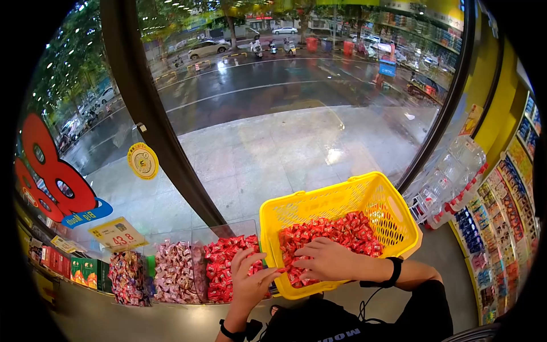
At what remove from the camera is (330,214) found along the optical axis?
2.298ft

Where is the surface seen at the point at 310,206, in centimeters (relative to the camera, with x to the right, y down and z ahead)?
(10.6, 10.3, 60.7)

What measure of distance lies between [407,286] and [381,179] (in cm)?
40.2

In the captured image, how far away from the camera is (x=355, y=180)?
57.5 centimetres

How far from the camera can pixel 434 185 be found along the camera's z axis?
1.163 meters

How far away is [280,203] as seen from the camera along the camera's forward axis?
0.546m

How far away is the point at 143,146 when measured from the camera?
27.5cm

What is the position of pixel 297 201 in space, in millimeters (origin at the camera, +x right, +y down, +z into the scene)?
(56, 77, 563)

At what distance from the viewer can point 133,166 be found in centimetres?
28.9

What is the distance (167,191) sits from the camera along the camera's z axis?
7.361 ft

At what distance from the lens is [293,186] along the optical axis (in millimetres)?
2058

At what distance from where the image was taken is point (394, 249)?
491 millimetres

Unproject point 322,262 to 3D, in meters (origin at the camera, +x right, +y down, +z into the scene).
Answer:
(0.085, 0.173, 0.317)
